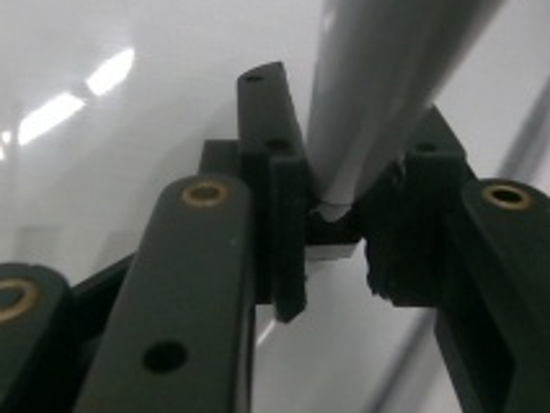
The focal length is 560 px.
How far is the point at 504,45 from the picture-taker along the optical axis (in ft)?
0.83

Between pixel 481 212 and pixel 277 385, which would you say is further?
pixel 277 385

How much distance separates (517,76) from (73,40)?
19.4cm

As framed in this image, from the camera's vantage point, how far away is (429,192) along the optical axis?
3.34 inches

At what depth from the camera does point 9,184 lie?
192 mm

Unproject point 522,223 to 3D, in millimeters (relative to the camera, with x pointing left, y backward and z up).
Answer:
(-32, -73, -2)

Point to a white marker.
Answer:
[411, 24]

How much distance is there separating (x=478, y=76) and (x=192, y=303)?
214 mm

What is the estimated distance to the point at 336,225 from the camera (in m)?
0.10

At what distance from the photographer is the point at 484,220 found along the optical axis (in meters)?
0.07

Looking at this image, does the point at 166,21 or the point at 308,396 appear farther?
the point at 166,21

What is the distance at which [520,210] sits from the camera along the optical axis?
0.08m

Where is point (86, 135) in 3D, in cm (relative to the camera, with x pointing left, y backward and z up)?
(7.0, -20.9, 2.7)

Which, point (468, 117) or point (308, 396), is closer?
point (308, 396)

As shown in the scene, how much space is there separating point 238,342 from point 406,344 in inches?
4.51

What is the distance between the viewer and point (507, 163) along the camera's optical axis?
20.4 cm

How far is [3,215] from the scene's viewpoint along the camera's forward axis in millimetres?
185

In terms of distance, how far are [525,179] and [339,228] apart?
12.6cm
